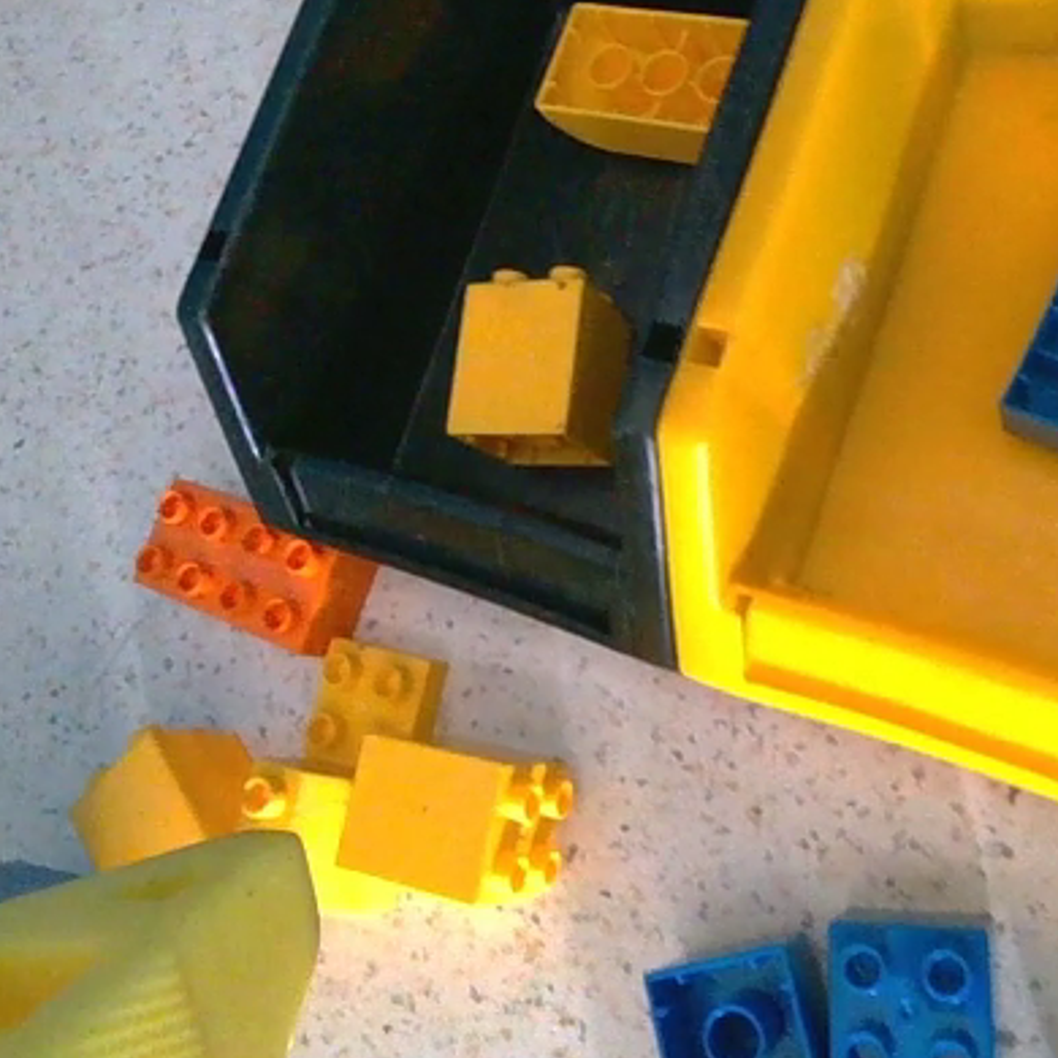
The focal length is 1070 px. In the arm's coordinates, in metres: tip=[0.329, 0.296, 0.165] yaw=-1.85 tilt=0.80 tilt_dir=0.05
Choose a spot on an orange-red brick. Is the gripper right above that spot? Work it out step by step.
Orange-red brick: pixel (240, 571)
Going straight down, the gripper lands at: (928, 838)
Gap right in the image ≈ -0.173 m
Gap up in the image ≈ 0.068 m
Image right, in the arm's axes = (cos(yaw), sin(yaw)) = (cos(-1.85), sin(-1.85)) = (-0.276, -0.961)
Image up, in the arm's axes = (-sin(yaw), cos(yaw)) = (0.961, -0.276)
Move = gap right × image right + gap up × image up = -0.173 × (-0.276, -0.961) + 0.068 × (0.961, -0.276) = (0.113, 0.147) m
Goal = tip + move = (0.329, 0.296) + (0.113, 0.147) = (0.442, 0.443) m
Distance to move = √(0.113² + 0.147²) = 0.185 m
Lined up (within 0.02 m)? 0.185 ≥ 0.02, so no
